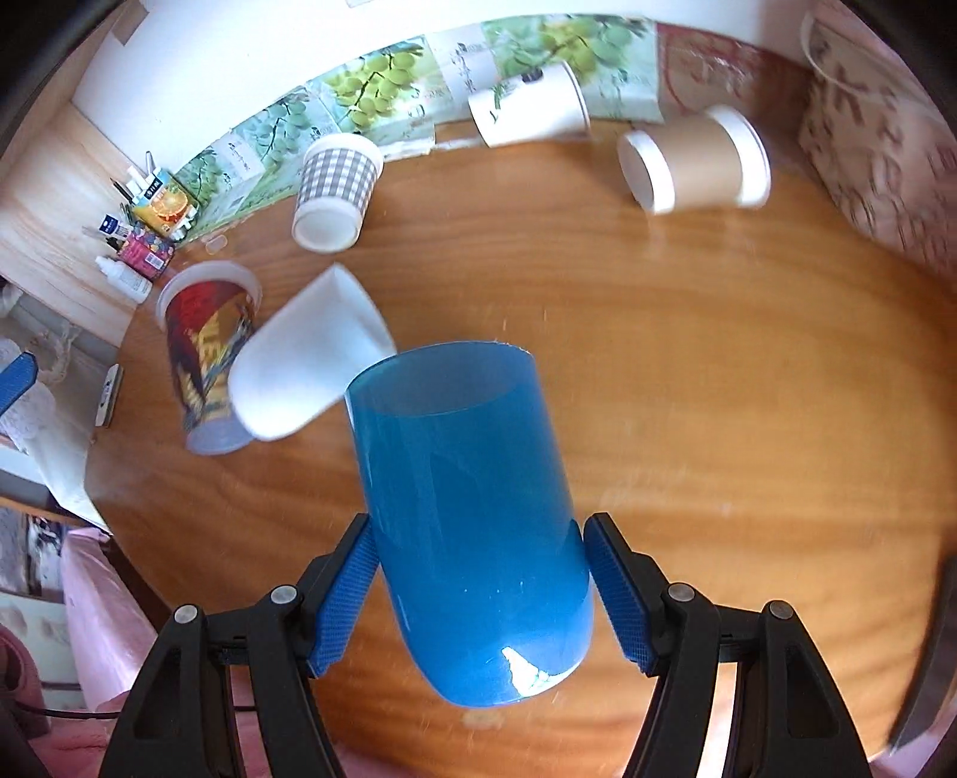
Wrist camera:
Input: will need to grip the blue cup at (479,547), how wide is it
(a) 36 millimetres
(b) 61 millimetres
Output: (b) 61 millimetres
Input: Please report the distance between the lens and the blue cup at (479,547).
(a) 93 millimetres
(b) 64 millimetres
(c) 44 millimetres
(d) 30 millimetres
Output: (a) 93 millimetres
